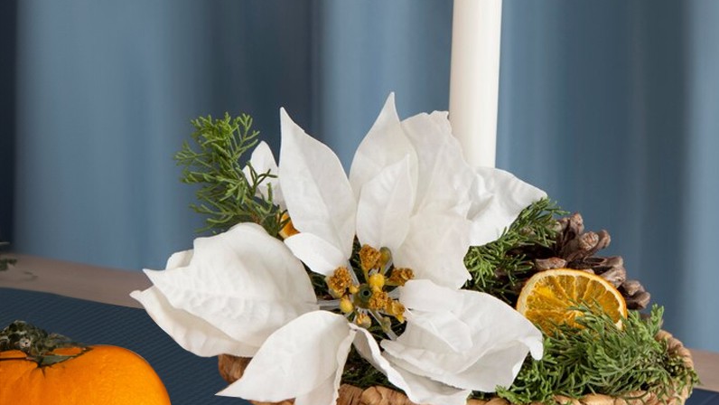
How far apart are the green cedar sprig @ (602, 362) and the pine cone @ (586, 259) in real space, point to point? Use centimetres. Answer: 11.4 centimetres
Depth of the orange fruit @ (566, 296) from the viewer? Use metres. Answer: 0.960 metres
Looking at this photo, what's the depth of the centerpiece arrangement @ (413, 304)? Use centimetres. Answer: 90.1 centimetres
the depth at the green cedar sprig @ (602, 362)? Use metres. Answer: 0.915 metres
